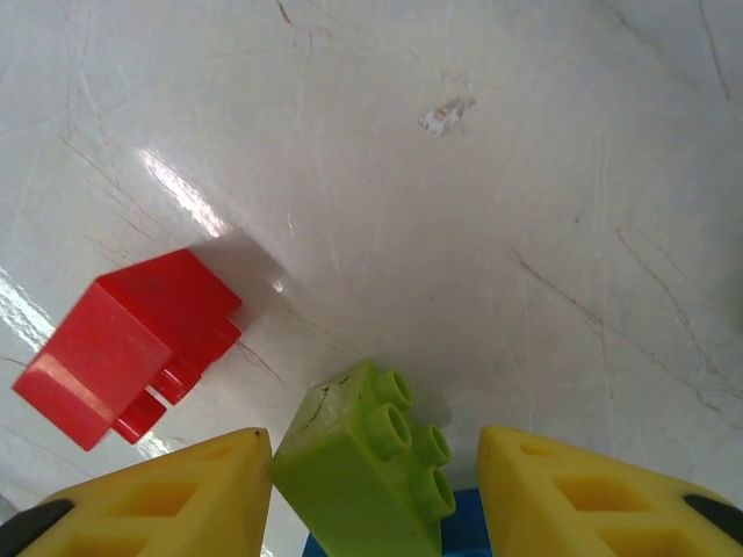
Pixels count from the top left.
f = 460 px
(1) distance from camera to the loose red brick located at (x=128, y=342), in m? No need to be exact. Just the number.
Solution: 0.08
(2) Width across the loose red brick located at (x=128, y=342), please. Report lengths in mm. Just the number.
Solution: 26
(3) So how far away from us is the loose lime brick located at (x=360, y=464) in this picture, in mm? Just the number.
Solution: 78
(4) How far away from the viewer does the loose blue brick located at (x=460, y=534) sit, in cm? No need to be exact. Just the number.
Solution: 10
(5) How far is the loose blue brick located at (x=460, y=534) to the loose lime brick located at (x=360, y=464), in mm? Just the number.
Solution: 41
